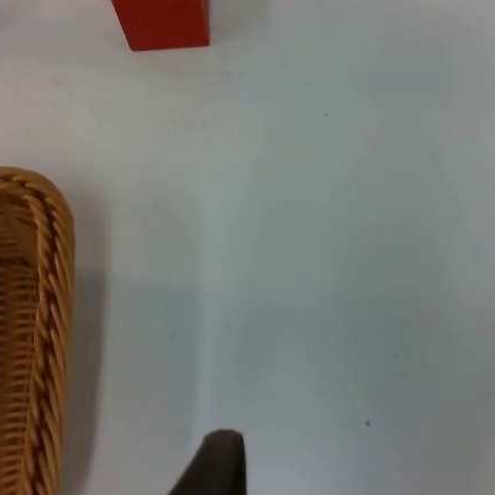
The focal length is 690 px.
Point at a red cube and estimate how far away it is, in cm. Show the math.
Location: (153, 23)
Edge pixels: (122, 25), (208, 25)
Span in pixels = 208 - 122 = 86 px
Actual span ≈ 4.8 cm
Distance from the camera = focal length × actual span / span in pixels = 690 × 4.8 / 86 = 38.5 cm
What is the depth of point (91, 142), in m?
0.405
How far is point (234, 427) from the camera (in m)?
0.357
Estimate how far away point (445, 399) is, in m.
0.355
